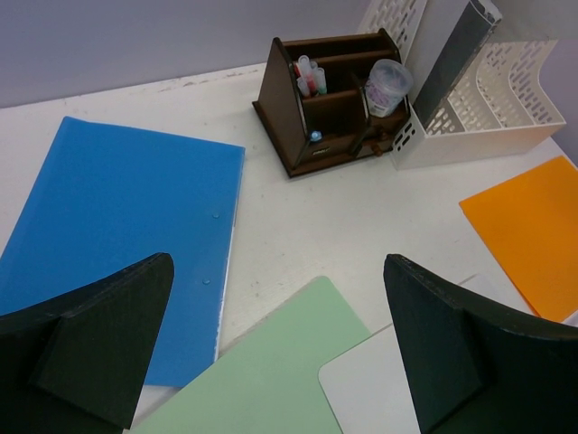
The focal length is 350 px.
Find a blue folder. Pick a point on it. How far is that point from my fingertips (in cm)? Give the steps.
Where the fingertips would meet: at (277, 260), depth ~ 14.9 cm
Blue folder: at (121, 194), depth ~ 44.1 cm
Ahead = object depth - fingertip depth = 44.1 - 14.9 = 29.2 cm
Right of the fingertips ~ -20.8 cm
Down from the fingertips ~ -5.0 cm
Total distance = sqrt(ahead**2 + right**2 + down**2) = sqrt(29.2**2 + (-20.8)**2 + (-5.0)**2) = 36.2 cm
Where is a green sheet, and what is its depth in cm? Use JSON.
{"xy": [262, 388], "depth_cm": 38.6}
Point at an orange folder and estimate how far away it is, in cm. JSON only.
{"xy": [525, 217], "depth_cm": 61.7}
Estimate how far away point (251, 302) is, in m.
0.432
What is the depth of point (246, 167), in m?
0.513
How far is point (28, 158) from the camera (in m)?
0.436
